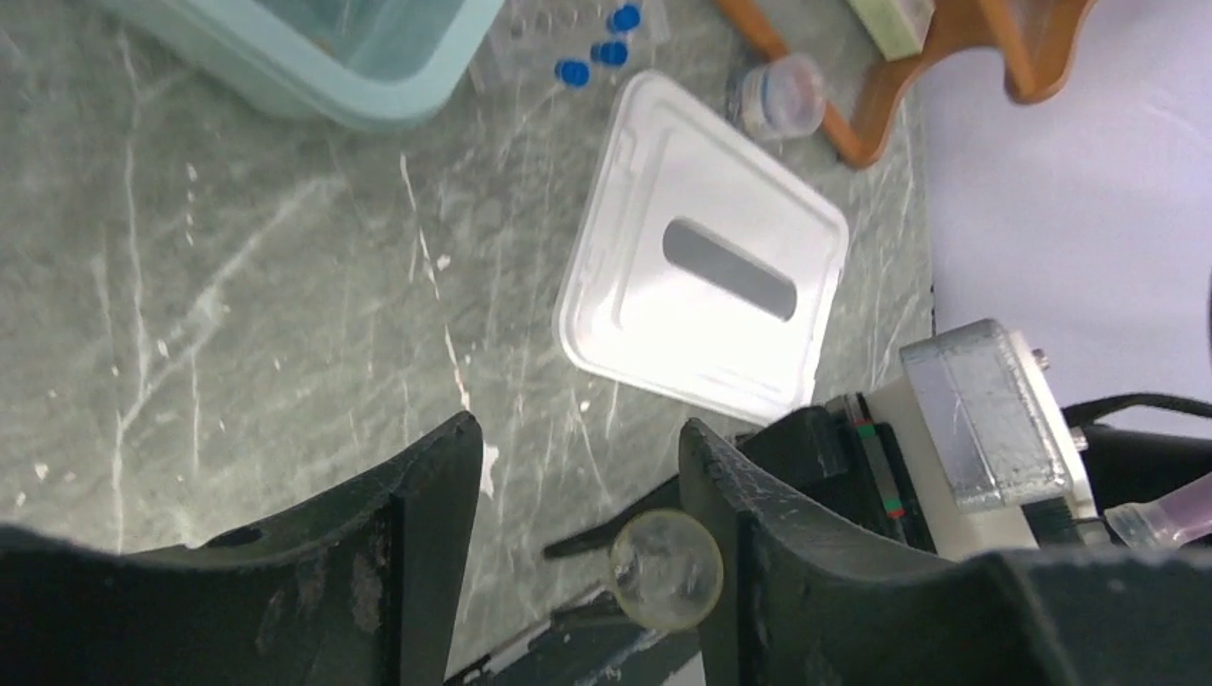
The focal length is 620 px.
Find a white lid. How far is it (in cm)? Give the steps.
Location: (709, 253)
Opposite edges: (670, 396), (747, 138)
Size in pixels = √((747 - 670)² + (396 - 138)²) = 269 px
True size ≈ 21.1 cm
Distance from the camera = focal length × true size / size in pixels = 620 × 21.1 / 269 = 48.6 cm
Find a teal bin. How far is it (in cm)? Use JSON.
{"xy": [335, 72], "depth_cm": 18.3}
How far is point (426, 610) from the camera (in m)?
0.102
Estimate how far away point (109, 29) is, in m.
0.260
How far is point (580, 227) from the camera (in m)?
0.413
